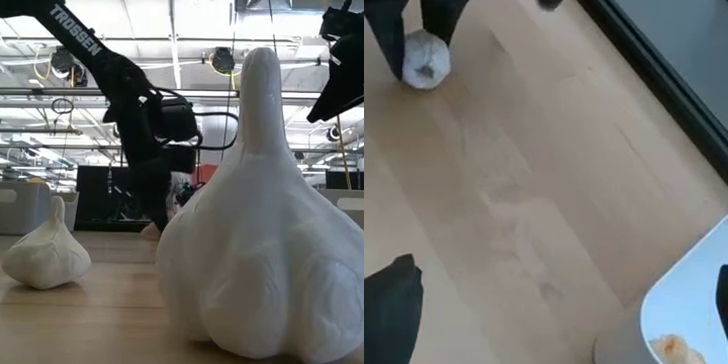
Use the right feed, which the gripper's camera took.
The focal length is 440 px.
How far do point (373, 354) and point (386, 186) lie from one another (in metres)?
0.23

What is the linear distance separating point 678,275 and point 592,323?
7.8 centimetres

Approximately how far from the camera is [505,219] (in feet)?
1.02

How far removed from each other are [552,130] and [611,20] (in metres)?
0.15

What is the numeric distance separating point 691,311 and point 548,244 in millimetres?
113

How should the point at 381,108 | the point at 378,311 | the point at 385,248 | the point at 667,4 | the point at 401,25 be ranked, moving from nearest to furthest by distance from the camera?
the point at 378,311, the point at 385,248, the point at 401,25, the point at 381,108, the point at 667,4

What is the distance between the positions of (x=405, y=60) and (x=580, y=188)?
16.0cm

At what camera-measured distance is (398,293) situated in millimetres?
86

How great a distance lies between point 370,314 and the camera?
7.5cm

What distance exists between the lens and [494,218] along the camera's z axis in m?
0.31

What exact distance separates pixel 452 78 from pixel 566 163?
11.6 cm

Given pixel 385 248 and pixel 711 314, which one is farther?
pixel 711 314

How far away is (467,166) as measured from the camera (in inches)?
12.70

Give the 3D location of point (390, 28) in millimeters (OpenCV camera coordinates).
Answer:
(-103, -102, 295)

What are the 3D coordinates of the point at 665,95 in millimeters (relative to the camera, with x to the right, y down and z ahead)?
(111, -80, 420)

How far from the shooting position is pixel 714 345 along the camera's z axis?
305 mm

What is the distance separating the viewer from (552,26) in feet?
1.42

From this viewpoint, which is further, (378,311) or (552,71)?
(552,71)

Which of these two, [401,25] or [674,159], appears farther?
[674,159]

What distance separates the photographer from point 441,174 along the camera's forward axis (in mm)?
313

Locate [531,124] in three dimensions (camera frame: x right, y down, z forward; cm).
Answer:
(-1.2, -4.5, 36.1)

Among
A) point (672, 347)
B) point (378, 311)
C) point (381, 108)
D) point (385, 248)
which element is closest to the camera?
point (378, 311)

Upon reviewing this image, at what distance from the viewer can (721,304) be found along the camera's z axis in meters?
0.11
